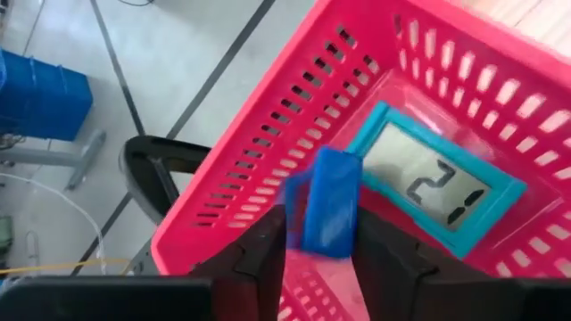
[request] Let me check the distance from the small blue block @ (x=329, y=204) to the red basket @ (x=267, y=169). Answer in a sentence.
[reply] It comes to 5.0 cm.
[request] quick q: the small blue block @ (x=329, y=204) under 6 cm from the cam?
[reply] No.
[request] i need the depth for the teal-framed digital clock @ (x=438, y=178)
Tell me briefly.
[reply] Close to 11.5 cm.
[request] What distance is the red basket @ (x=267, y=169) from the camera at? Tell me briefly.
[reply] Approximately 13.5 cm.
[request] How far off is point (x=137, y=23) from whoever took this picture? Tell me briefly.
[reply] Looks like 186.5 cm.
[request] How far does the camera sit from point (x=359, y=59)? Tell me briefly.
[reply] 11.7 cm or so.
[request] Report the depth value at point (x=225, y=53). Tell me briefly.
[reply] Roughly 135.6 cm from the viewpoint.
[request] I need to know if point (x=86, y=28) is closer than 130 cm to the camera.
[reply] No.
